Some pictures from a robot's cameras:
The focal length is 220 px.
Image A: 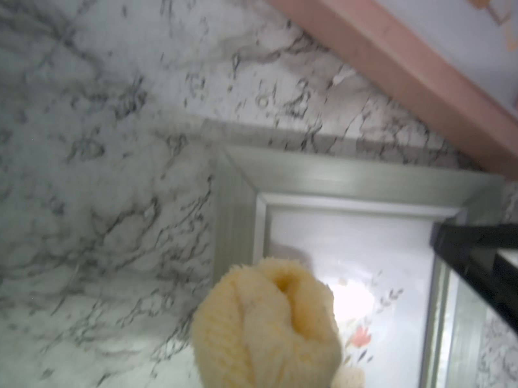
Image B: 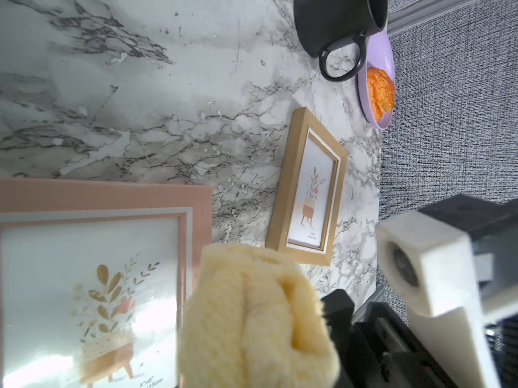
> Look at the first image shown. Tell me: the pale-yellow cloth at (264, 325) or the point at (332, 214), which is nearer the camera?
the pale-yellow cloth at (264, 325)
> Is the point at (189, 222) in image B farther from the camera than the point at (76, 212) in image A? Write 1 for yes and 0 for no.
1
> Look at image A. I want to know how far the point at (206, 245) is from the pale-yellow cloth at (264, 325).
roughly 59 mm
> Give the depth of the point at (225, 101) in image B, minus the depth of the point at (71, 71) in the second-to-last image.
123 mm
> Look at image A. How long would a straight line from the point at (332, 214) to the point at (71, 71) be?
roughly 134 mm
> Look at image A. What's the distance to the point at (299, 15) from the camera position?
roughly 100 mm
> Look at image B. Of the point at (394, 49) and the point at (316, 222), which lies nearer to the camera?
the point at (316, 222)
